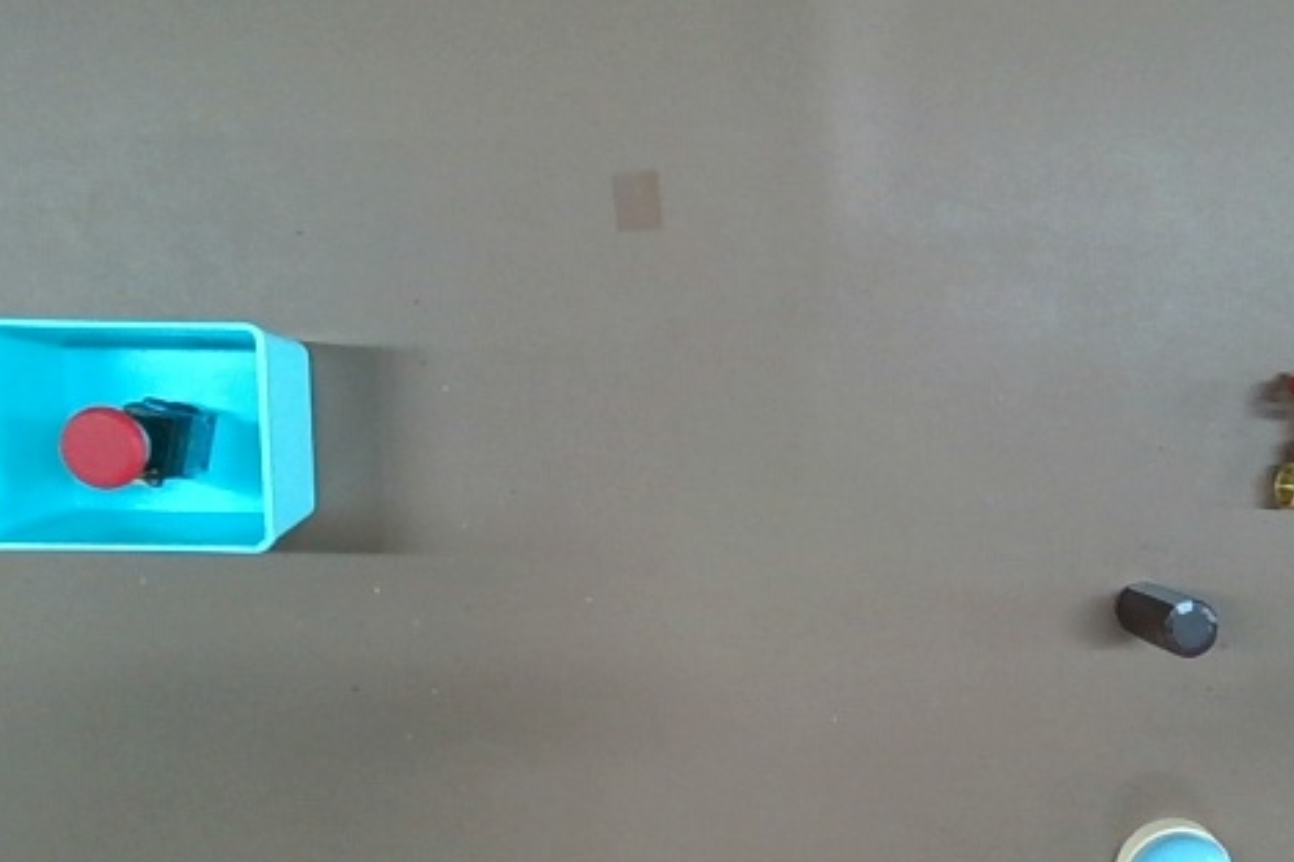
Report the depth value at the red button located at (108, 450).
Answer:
49.0cm
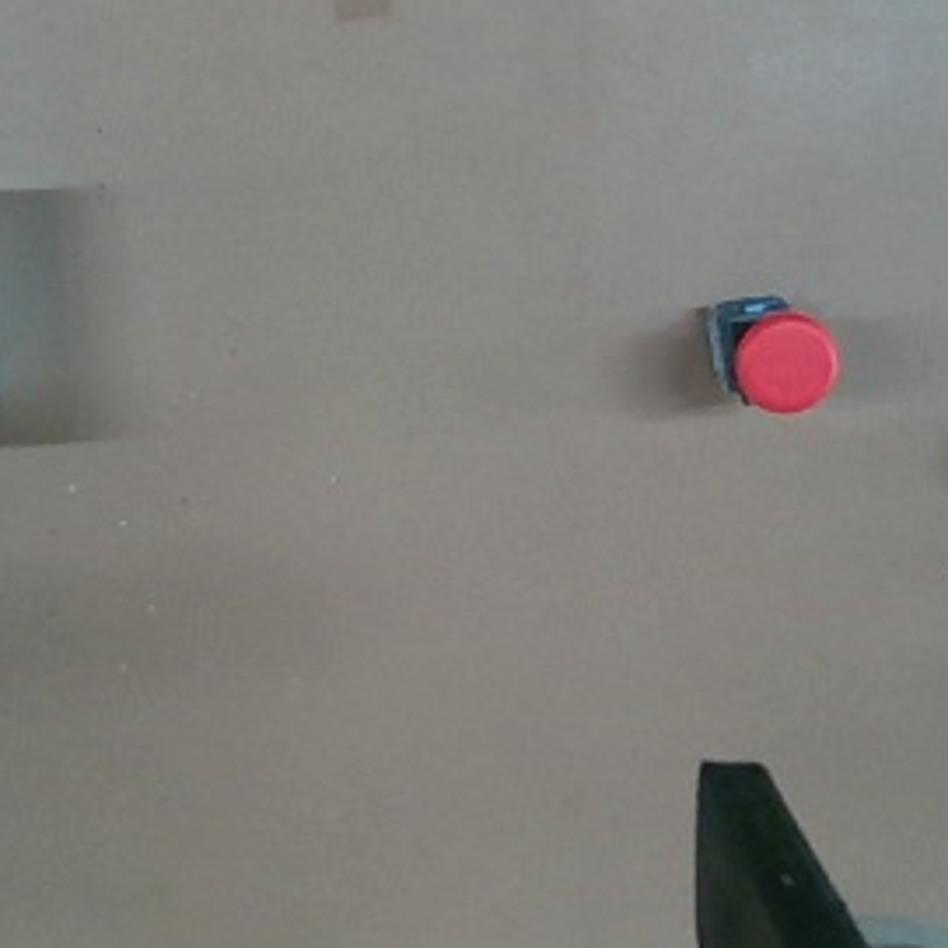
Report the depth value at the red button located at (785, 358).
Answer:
50.9cm
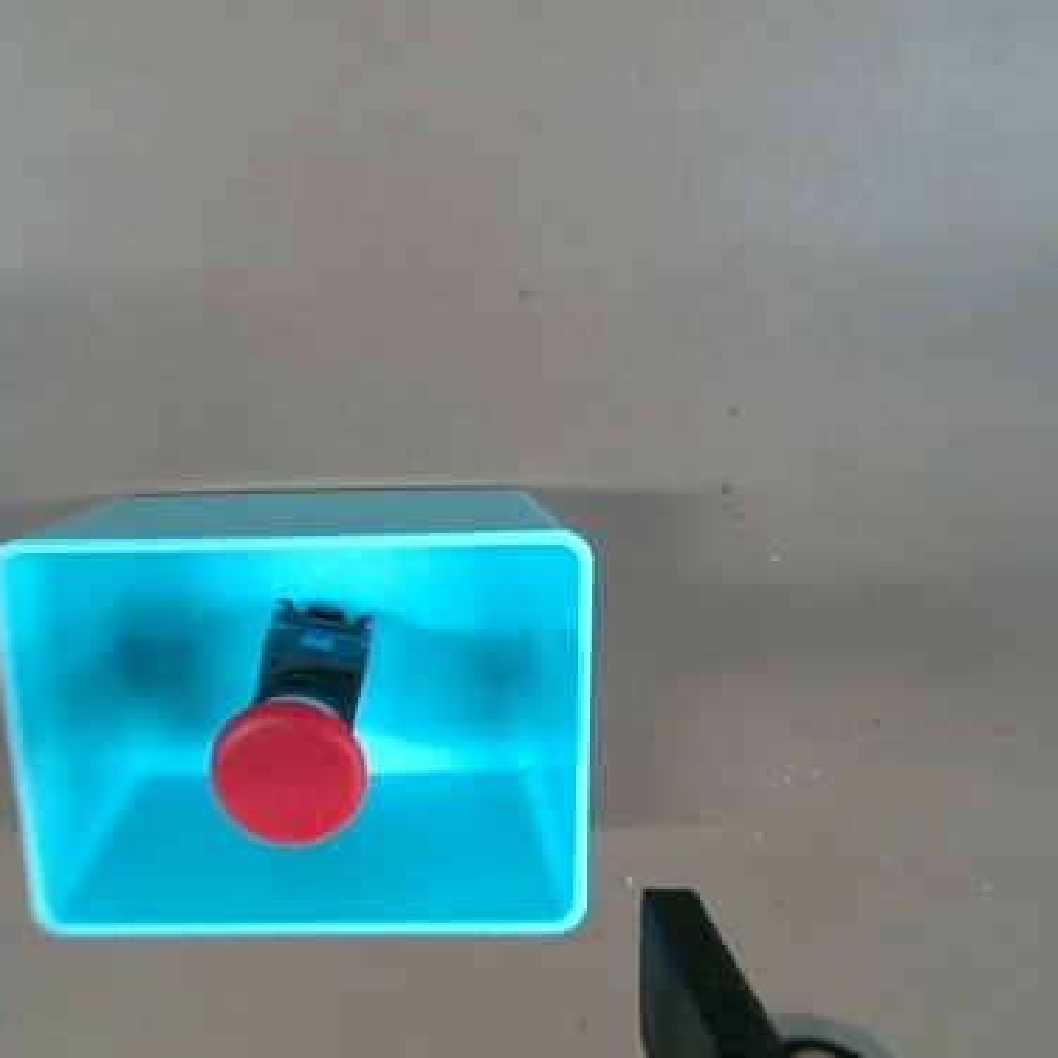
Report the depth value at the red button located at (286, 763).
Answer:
25.8cm
